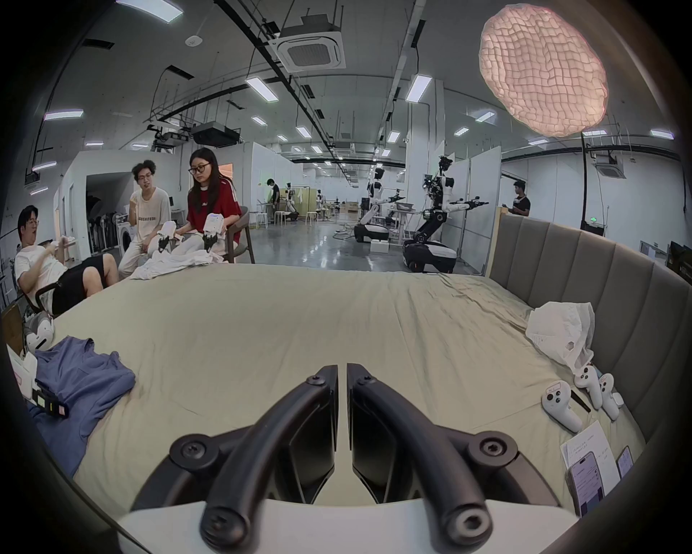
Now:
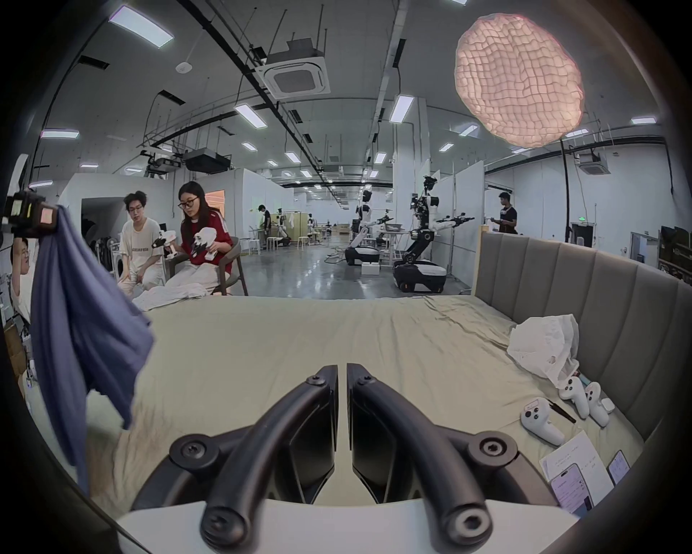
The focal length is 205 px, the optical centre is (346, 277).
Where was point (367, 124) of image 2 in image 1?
[381, 102]
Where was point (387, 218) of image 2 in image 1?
[398, 197]
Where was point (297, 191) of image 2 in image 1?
[307, 167]
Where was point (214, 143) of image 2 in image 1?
[223, 117]
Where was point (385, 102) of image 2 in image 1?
[401, 81]
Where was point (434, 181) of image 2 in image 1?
[449, 162]
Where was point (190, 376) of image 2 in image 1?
[193, 344]
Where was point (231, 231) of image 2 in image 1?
[240, 201]
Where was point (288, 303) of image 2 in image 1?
[299, 272]
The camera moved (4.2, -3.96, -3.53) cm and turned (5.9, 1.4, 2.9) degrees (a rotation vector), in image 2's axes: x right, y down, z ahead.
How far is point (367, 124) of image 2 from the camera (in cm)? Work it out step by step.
Same point in image 1: (381, 102)
Lens distortion: too large to triangulate
Estimated depth ≈ 555.4 cm
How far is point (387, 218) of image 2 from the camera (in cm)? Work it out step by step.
Same point in image 1: (398, 197)
Lens distortion: small
Corrected for the turn = (398, 197) rotated by (-5.9, -1.4, -2.9) degrees = (388, 219)
Shift in x = 388 - 387 = 1 px, too small to triangulate
Estimated depth ≈ 403.7 cm
